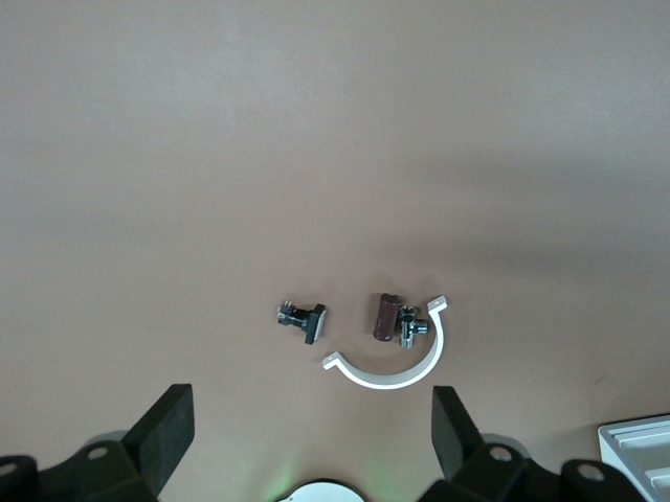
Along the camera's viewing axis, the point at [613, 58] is 45.6 centimeters out.
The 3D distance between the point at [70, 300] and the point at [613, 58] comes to 78.8 centimeters.
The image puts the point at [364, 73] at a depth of 47.9 centimeters.
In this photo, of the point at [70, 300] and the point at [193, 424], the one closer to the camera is the point at [193, 424].
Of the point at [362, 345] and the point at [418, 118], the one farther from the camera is the point at [362, 345].
